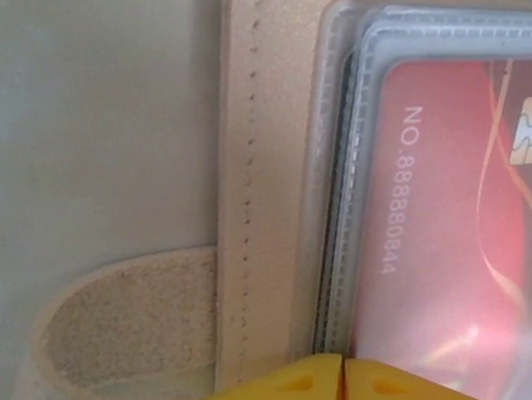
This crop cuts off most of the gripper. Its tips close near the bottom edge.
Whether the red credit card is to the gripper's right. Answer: yep
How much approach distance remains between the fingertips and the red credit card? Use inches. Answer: 0.3
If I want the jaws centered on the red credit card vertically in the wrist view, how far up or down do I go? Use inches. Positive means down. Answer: -1.5
